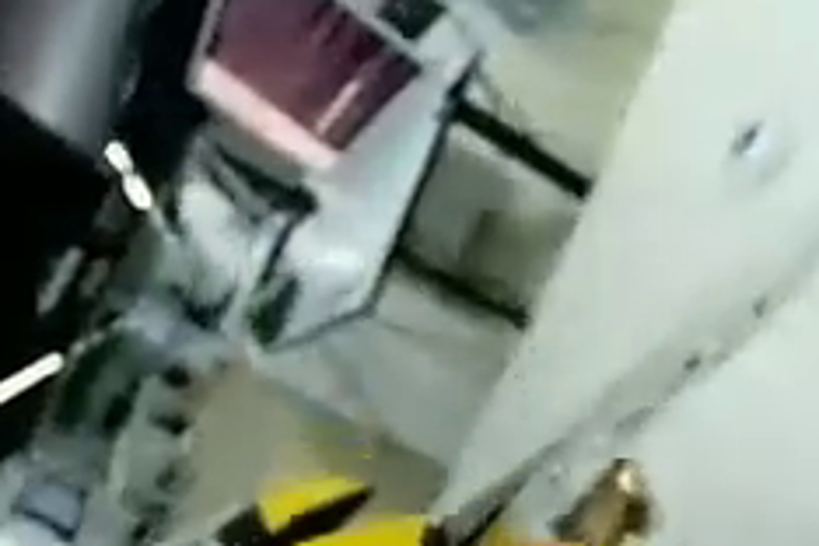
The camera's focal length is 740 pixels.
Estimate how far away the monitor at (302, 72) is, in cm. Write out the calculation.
Physical size ≈ 21.3 cm
Endpoints: (212, 9), (370, 120)
Apparent size = √((370 - 212)² + (120 - 9)²) = 193 px
Distance from the camera = focal length · physical size / apparent size = 740 · 21.3 / 193 = 81.7 cm
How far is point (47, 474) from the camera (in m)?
4.542
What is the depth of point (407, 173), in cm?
66.1
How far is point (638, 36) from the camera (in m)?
2.855
